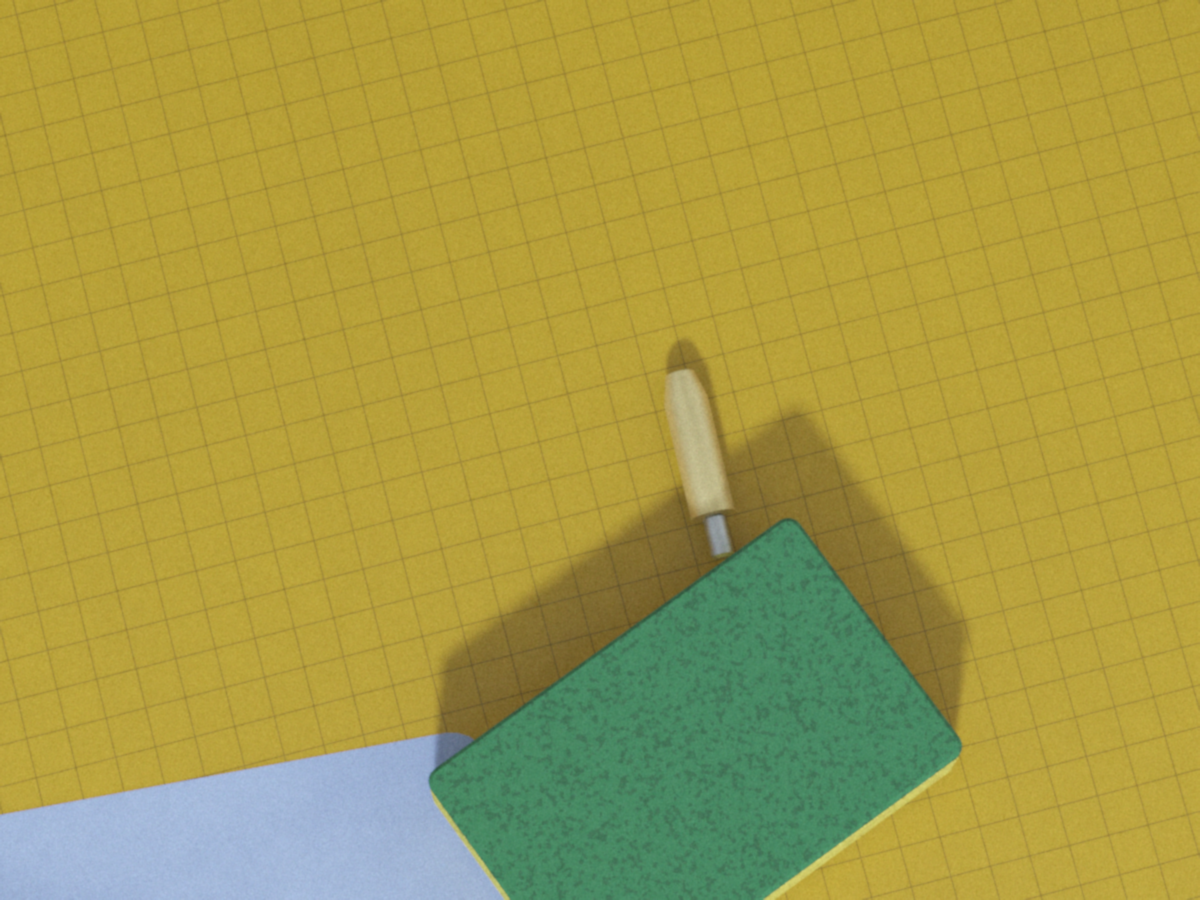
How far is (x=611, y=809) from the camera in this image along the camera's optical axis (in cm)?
113.5

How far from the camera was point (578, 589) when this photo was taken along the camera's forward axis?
1.18 m

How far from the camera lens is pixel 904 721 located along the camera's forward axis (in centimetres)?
113.9

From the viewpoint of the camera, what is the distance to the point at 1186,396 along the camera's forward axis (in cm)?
118.7

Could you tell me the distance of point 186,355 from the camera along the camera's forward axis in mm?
1189

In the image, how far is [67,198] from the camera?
1.20 metres

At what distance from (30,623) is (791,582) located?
19.0 cm

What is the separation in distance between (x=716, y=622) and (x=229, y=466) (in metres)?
0.13

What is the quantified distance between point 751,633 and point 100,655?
6.41 inches

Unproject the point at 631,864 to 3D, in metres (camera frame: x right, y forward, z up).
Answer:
(0.007, 1.133, -0.099)

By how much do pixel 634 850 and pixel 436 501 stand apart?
0.11 metres

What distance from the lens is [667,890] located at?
1.13 m

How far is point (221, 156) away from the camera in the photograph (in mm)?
1199

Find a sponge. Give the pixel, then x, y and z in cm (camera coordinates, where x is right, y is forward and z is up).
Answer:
(704, 745), at (2.5, 113.8, -7.1)

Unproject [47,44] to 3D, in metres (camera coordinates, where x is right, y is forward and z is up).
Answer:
(-0.140, 1.205, 0.103)
